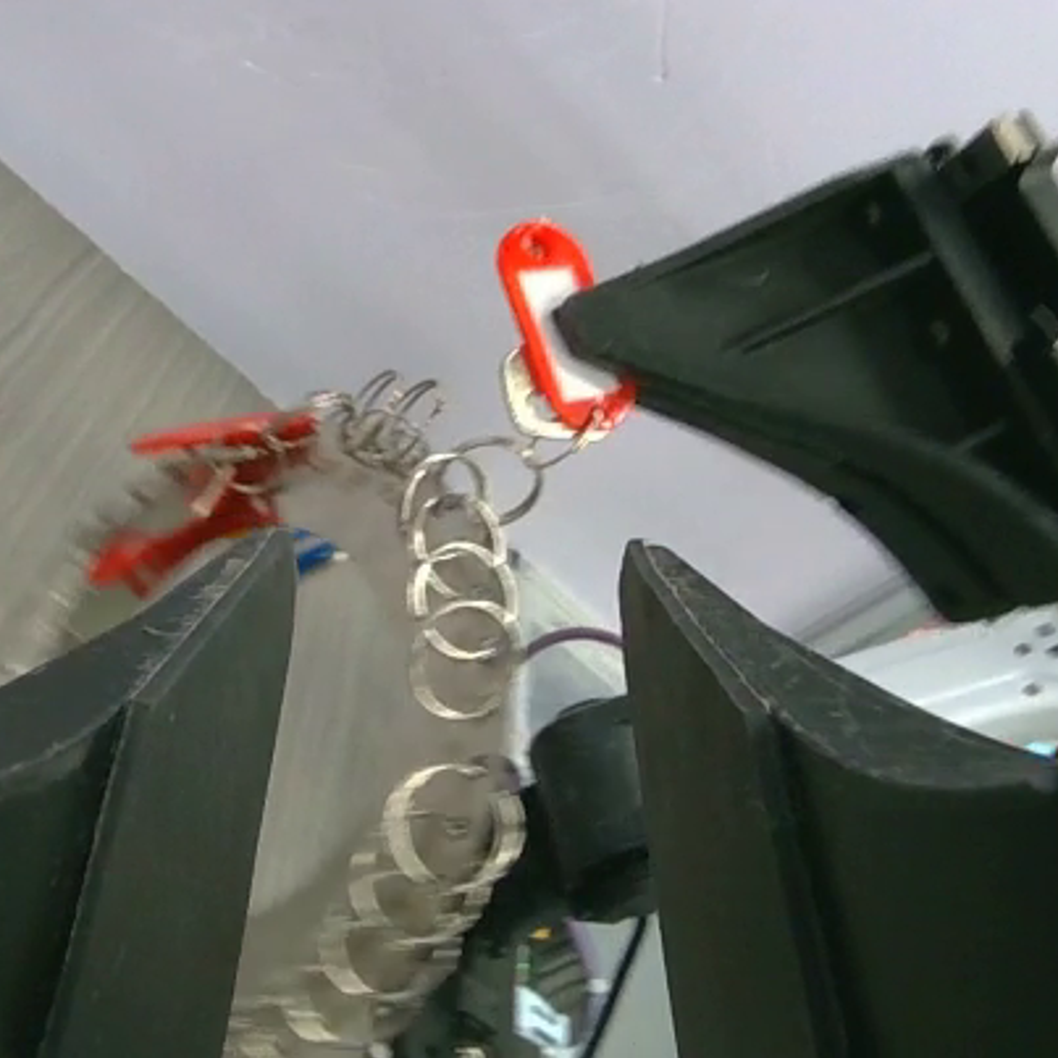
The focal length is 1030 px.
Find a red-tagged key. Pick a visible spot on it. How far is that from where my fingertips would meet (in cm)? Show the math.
Where the fingertips would meet: at (451, 554), depth ≈ 14.9 cm
Red-tagged key: at (539, 261), depth ≈ 21.8 cm
Forward = object depth − fingertip depth = 21.8 − 14.9 = 6.9 cm
Right of the fingertips ≈ 1.7 cm
Down from the fingertips ≈ -5.4 cm
Total distance = √(forward² + right² + down²) = √(6.9² + 1.7² + (-5.4)²) = 8.9 cm
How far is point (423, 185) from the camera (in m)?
0.650
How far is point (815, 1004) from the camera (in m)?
0.070
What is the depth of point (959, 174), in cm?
21.4
